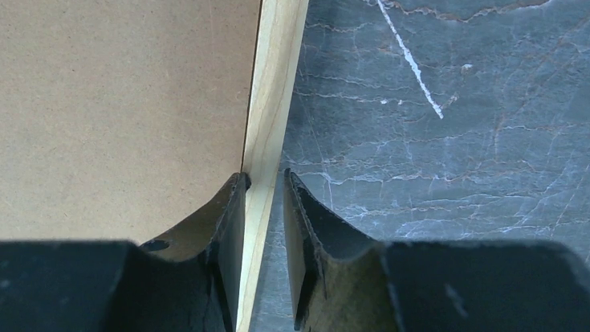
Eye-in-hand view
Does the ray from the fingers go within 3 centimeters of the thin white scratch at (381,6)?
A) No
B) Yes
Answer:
A)
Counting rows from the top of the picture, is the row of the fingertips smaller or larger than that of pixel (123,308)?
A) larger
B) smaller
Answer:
B)
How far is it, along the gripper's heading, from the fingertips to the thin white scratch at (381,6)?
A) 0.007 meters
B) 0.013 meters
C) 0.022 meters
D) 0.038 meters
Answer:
D)
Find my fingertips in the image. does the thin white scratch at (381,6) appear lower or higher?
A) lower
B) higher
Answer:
B)
